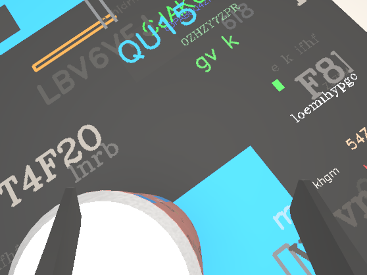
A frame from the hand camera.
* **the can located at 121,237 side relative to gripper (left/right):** Left.
